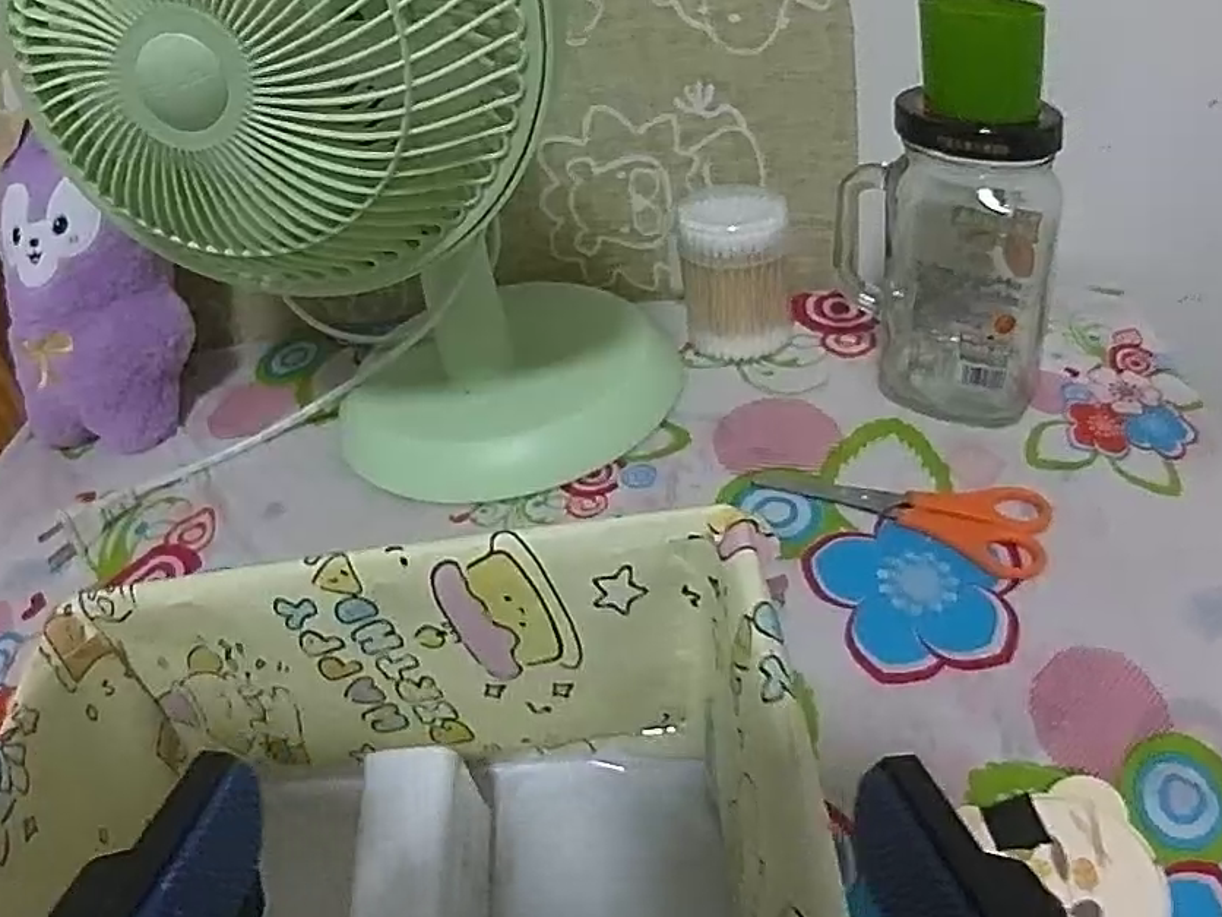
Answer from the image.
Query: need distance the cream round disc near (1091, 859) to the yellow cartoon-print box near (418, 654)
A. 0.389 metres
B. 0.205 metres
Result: B. 0.205 metres
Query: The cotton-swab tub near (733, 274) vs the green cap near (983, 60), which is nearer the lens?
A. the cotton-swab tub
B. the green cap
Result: B. the green cap
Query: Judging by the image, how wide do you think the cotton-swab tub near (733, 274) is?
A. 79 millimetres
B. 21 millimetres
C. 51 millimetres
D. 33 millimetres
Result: C. 51 millimetres
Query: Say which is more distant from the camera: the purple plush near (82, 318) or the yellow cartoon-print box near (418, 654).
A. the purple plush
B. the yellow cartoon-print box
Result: A. the purple plush
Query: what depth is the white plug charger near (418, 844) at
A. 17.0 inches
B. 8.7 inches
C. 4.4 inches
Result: B. 8.7 inches
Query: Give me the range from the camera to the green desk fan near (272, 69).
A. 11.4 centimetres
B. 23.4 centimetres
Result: B. 23.4 centimetres
